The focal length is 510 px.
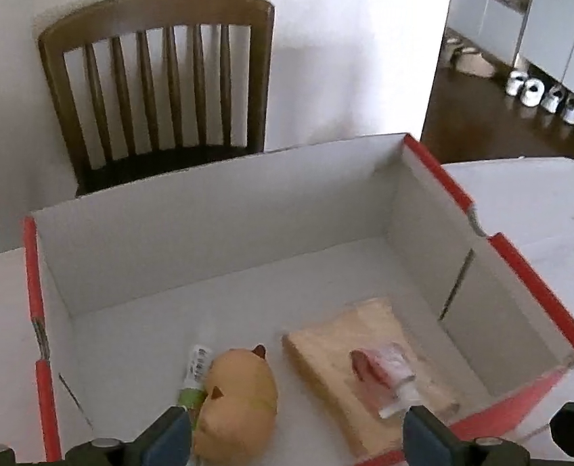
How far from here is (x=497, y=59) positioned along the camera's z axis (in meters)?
2.526

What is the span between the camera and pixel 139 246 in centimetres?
34.8

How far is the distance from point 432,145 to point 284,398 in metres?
1.845

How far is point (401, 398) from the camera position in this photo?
11.08 inches

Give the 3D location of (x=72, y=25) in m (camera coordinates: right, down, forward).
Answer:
(-0.397, -0.399, 0.837)

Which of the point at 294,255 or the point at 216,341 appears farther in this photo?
the point at 294,255

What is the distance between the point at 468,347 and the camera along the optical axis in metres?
0.350

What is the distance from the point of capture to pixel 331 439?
30.6 centimetres

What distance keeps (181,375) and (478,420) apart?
204 millimetres

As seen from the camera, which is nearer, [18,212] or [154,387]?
[154,387]

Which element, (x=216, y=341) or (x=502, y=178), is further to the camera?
(x=502, y=178)

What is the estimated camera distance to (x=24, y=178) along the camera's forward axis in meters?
1.046

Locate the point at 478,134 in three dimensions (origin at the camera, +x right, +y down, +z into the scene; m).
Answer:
(0.836, -0.448, 2.100)

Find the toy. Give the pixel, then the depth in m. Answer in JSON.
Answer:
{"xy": [235, 414], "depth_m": 0.267}

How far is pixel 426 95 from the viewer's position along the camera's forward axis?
53.17 inches

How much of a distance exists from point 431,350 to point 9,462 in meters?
0.328

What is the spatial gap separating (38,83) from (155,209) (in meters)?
0.783

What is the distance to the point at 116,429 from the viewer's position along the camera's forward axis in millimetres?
304

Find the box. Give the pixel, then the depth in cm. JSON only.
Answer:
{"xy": [505, 251], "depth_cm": 29.5}
